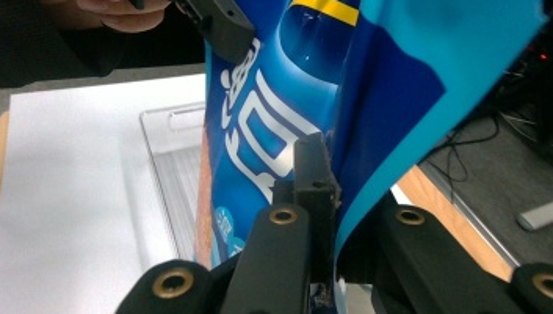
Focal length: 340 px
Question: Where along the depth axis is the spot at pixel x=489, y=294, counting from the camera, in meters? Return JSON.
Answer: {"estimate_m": 0.051}

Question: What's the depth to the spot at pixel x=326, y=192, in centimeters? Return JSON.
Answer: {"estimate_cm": 7.7}

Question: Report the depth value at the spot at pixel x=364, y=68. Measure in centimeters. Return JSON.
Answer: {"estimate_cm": 6.9}

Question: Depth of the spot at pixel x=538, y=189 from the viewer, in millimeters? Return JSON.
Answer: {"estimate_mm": 1448}

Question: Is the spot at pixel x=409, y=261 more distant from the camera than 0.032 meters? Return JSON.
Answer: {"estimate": true}

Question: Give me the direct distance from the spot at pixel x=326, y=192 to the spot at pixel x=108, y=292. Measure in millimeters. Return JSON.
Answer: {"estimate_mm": 361}

